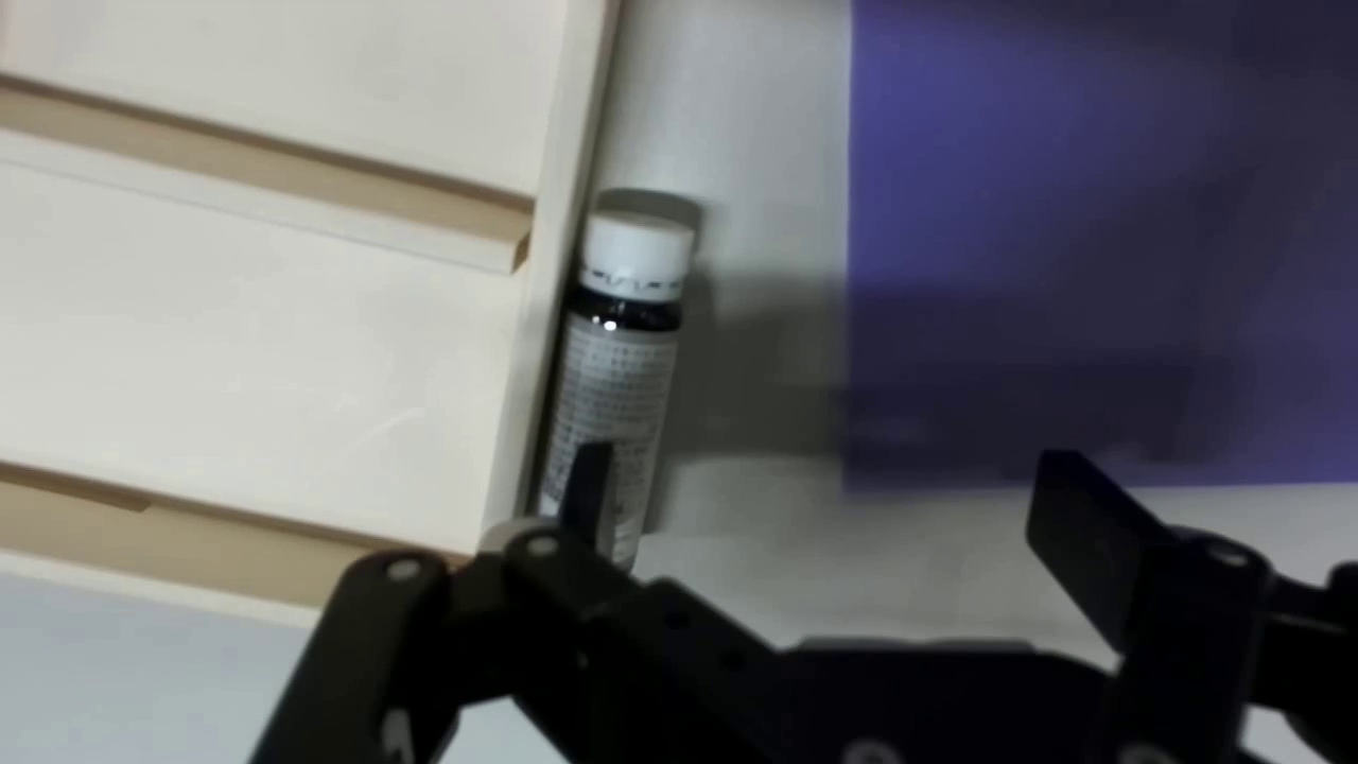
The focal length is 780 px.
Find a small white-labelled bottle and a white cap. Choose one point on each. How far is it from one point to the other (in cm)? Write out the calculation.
Small white-labelled bottle: at (620, 325), depth ≈ 14.9 cm
White cap: at (639, 245), depth ≈ 14.6 cm
Gap across the image ≈ 1.5 cm
Depth gap = 14.9 − 14.6 = 0.3 cm
Distance = √(gap across the image² + depth gap²) = √(1.5² + 0.3²) = 1.5 cm
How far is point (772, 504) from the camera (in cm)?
18.4
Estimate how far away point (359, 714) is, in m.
0.08
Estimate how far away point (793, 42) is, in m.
0.15
